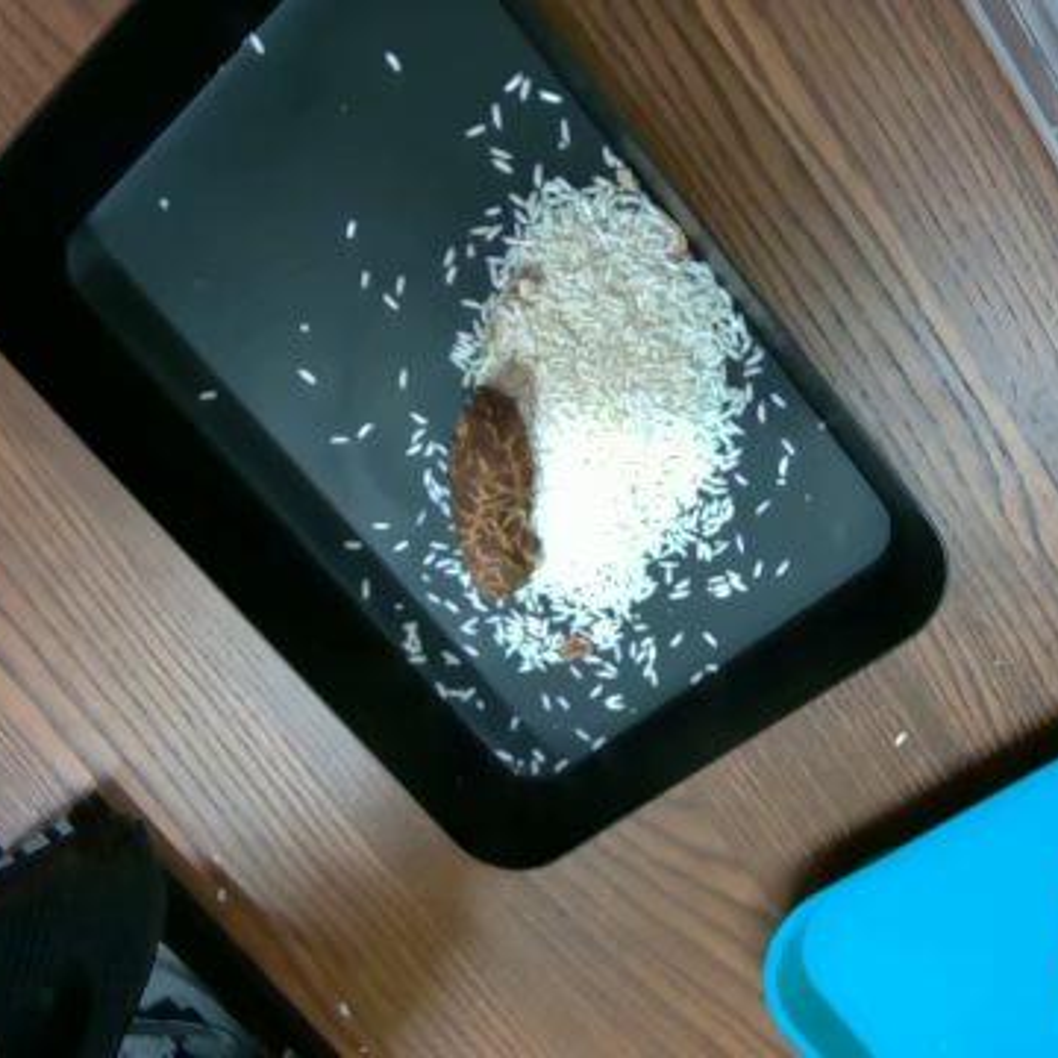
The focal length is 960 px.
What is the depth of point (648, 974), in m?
0.376
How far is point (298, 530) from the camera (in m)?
0.328
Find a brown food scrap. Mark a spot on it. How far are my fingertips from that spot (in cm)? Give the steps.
Where the fingertips would meet: at (611, 871), depth ≈ 9.5 cm
Brown food scrap: at (489, 480), depth ≈ 29.3 cm
Forward = object depth - fingertip depth = 29.3 - 9.5 = 19.8 cm
Right of the fingertips ≈ -3.9 cm
Down from the fingertips ≈ -5.0 cm
Total distance = sqrt(forward^2 + right^2 + down^2) = sqrt(19.8^2 + (-3.9)^2 + (-5.0)^2) = 20.8 cm
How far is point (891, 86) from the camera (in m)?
0.268
